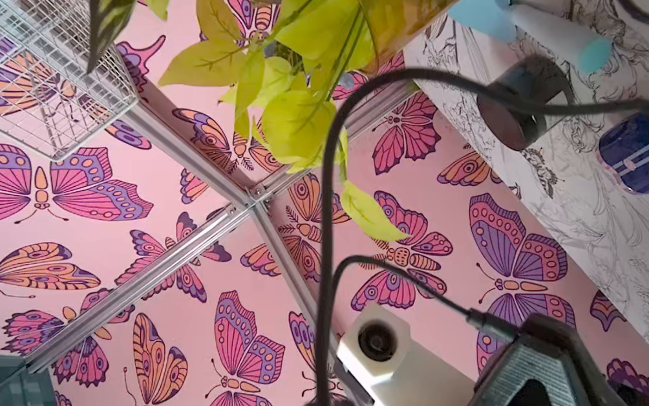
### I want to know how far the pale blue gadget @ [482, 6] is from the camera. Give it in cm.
42.7

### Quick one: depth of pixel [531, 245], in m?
0.759

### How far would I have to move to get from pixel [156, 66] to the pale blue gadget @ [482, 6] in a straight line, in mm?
407

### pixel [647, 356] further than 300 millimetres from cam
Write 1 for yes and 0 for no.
1

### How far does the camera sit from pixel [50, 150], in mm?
581

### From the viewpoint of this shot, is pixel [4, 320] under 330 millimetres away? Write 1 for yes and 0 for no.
0

